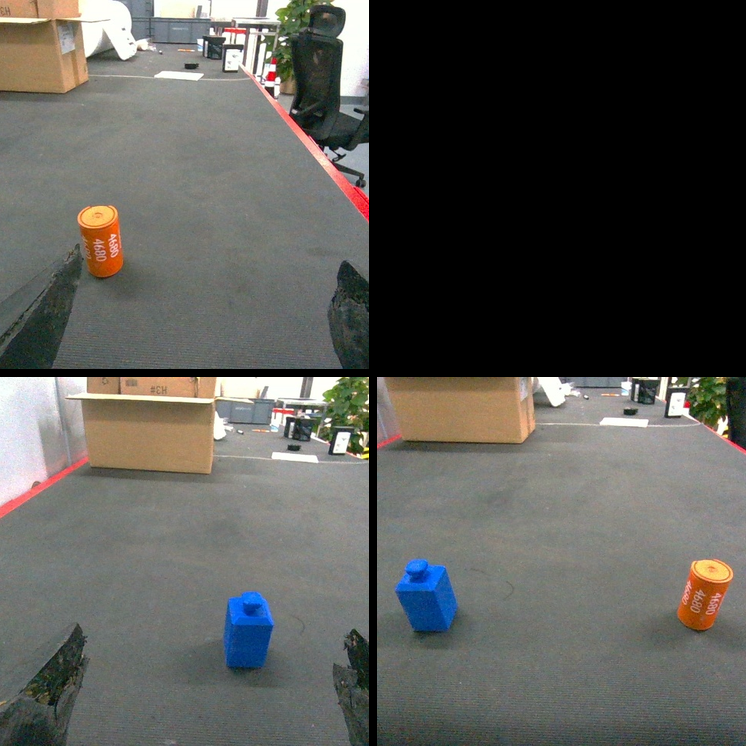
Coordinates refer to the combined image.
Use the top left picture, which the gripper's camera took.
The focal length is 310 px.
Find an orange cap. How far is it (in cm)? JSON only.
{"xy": [101, 240], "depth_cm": 34.9}
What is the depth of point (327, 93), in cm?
180.4
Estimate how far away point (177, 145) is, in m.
0.761
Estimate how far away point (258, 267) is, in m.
0.404
